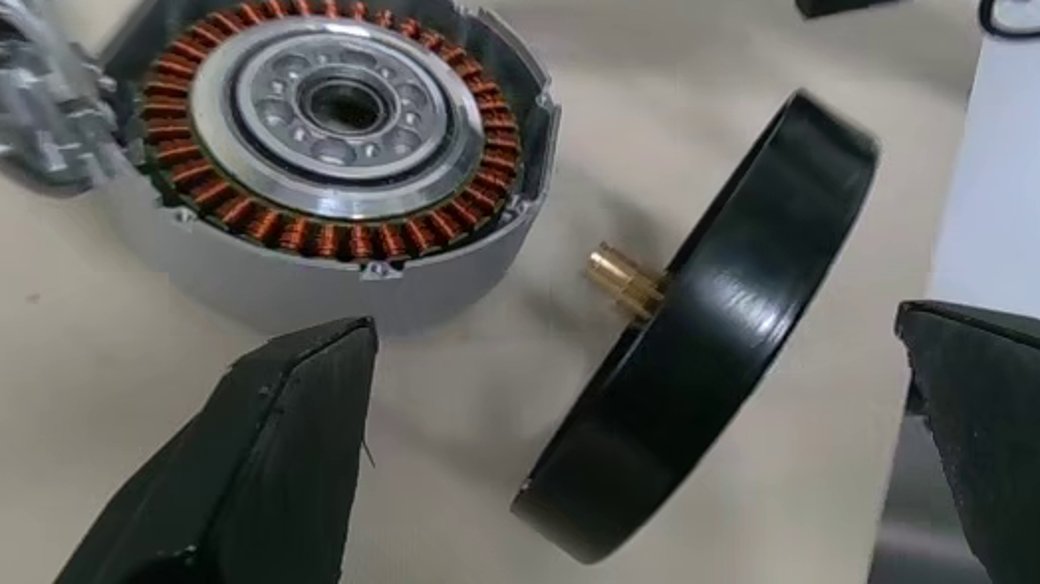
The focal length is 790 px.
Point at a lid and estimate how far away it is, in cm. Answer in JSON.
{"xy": [715, 318], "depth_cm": 10.6}
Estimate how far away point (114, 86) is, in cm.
13.4
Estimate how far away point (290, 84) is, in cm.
14.4
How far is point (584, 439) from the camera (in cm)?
10.7
